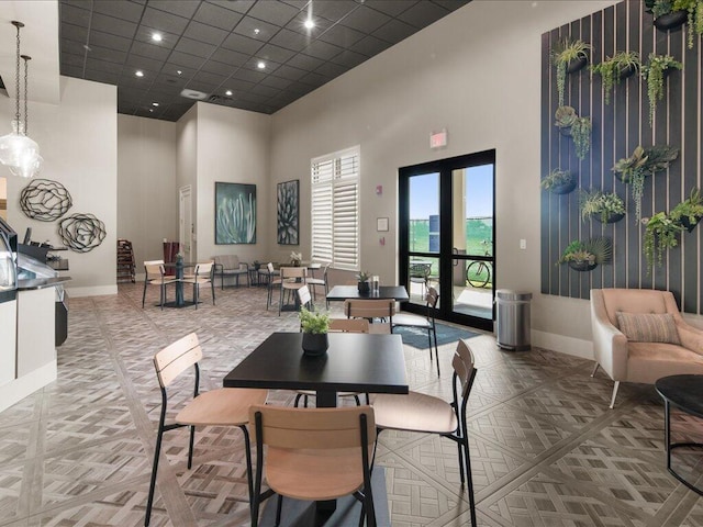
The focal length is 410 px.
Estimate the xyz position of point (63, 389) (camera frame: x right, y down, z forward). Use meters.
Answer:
(-2.62, 1.14, 3.73)

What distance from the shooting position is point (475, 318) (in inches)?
244

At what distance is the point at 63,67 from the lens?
8273mm

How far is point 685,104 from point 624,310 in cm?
202

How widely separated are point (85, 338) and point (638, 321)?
6.48 m

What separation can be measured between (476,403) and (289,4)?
5.84 m

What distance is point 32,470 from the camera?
8.05 feet

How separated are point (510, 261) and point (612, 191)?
1.51m

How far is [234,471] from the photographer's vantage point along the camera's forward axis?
8.04 ft

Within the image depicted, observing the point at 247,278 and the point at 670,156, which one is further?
the point at 247,278

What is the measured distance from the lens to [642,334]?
371 centimetres

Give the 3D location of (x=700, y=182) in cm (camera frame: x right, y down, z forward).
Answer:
(321, -74, 378)

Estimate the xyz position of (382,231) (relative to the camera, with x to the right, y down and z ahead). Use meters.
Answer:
(0.58, -0.60, 7.66)

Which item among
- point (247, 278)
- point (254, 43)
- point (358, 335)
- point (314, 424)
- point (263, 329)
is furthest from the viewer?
point (247, 278)

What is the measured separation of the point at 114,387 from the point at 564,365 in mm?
4549

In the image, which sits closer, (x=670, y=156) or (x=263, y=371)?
(x=263, y=371)

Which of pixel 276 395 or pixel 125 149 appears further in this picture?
pixel 125 149

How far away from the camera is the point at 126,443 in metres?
2.79

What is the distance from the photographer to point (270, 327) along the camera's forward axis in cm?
616

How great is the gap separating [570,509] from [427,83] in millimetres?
6158

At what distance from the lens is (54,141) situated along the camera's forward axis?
865 centimetres

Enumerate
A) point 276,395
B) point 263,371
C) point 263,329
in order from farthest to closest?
point 263,329, point 276,395, point 263,371

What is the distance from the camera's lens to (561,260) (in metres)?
4.82
